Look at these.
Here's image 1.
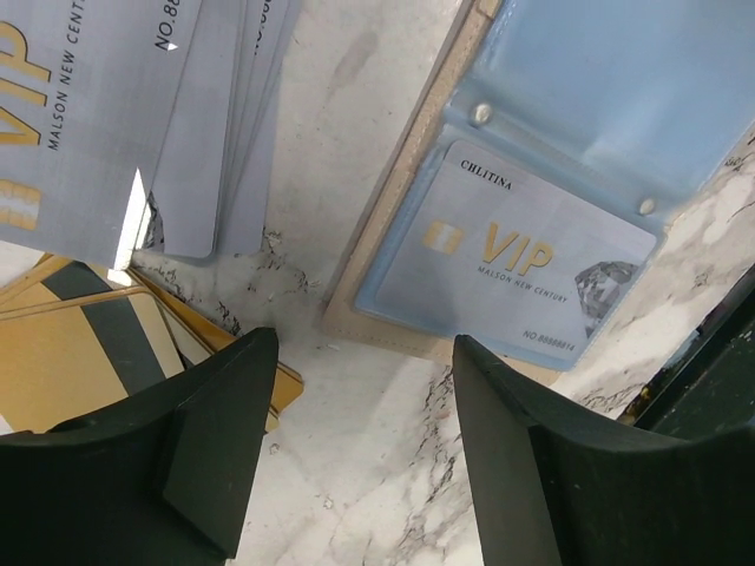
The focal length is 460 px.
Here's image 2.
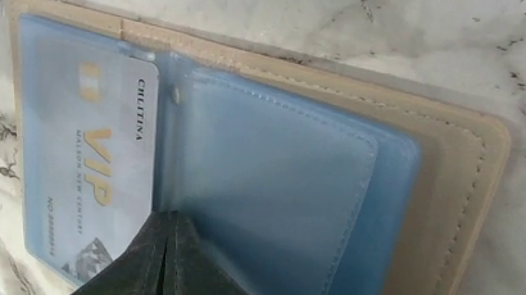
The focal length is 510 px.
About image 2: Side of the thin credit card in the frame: left.
